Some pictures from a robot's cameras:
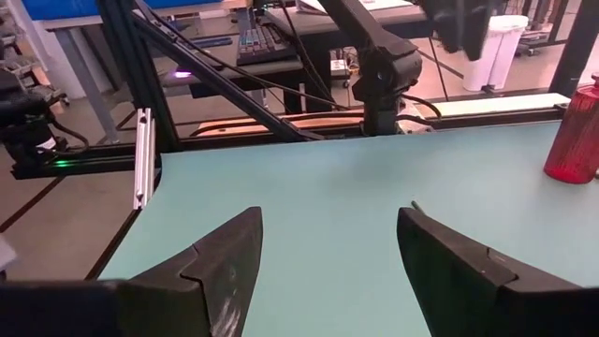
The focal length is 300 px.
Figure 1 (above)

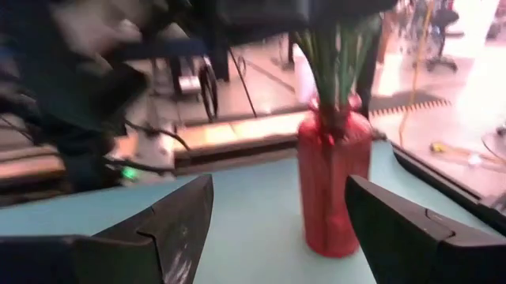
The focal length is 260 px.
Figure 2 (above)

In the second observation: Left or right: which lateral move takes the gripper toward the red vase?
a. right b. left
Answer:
a.
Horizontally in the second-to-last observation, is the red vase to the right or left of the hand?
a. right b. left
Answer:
a.
